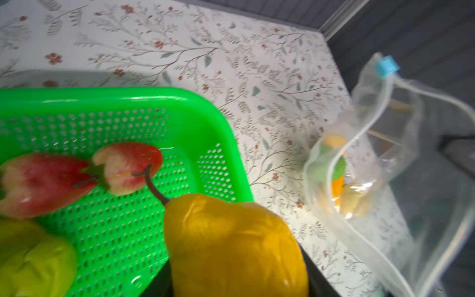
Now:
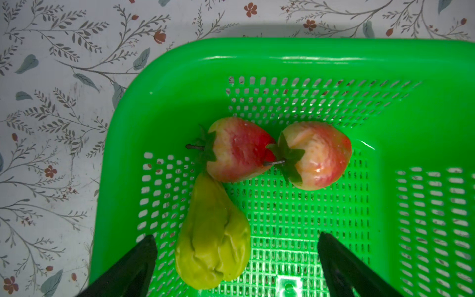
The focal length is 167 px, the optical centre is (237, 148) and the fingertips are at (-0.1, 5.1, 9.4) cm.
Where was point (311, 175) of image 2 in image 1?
[115, 180]
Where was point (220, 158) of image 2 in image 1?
[12, 194]
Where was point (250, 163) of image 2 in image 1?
[58, 189]
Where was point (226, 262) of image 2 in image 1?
[27, 286]
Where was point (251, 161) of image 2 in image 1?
[60, 187]
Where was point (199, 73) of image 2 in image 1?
out of view
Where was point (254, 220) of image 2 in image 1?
[90, 243]
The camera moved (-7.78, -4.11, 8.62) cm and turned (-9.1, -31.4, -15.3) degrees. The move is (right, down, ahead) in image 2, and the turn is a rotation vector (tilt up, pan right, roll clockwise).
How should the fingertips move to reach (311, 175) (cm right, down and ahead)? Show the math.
In image 1: (115, 180)
Lens distortion: small
With the camera's turn undone = (115, 180) rotated by (9.1, 31.4, 15.3) degrees = (223, 133)
Disparity in x = 223 - 311 = -88 px
Pixels from centre = 223 - 237 = -14 px
Depth = (focal length * move right - pixels from centre * move ahead) / disparity = (167 * (-7.78) - (-14) * 8.62) / (-88) = (-1299.26 - (-120.68)) / (-88) = -1178.58 / (-88) = 13.4 cm
Right of the camera ≈ 5.9 cm
Down from the camera ≈ 2.0 cm
Offset = (right, down, depth) - fingertips = (5.9, 2.0, 13.4) - (-0.1, 5.1, 9.4) = (6.0, -3.1, 4.0) cm
Would closing now pinch that exact spot? no
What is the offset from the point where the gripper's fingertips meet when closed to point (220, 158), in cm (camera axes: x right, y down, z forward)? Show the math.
In image 1: (12, 194)
Lens distortion: small
With the camera's turn undone = (12, 194) rotated by (9.1, 31.4, 15.3) degrees = (170, 126)
Disparity in x = 170 - 220 = -50 px
Pixels from centre = 170 - 237 = -67 px
Depth = (focal length * move right - pixels from centre * move ahead) / disparity = (167 * (-7.78) - (-67) * 8.62) / (-50) = (-1299.26 - (-577.54)) / (-50) = -721.72 / (-50) = 14.4 cm
Right of the camera = (x - centre x) * depth / focal length = (220 - 237) * 14.4 / 167 = -1.5 cm
Down from the camera = (y - centre y) * depth / focal length = (158 - 148) * 14.4 / 167 = 0.9 cm
Offset = (right, down, depth) - fingertips = (-1.5, 0.9, 14.4) - (-0.1, 5.1, 9.4) = (-1.4, -4.2, 5.0) cm
Would closing now pinch that exact spot? no
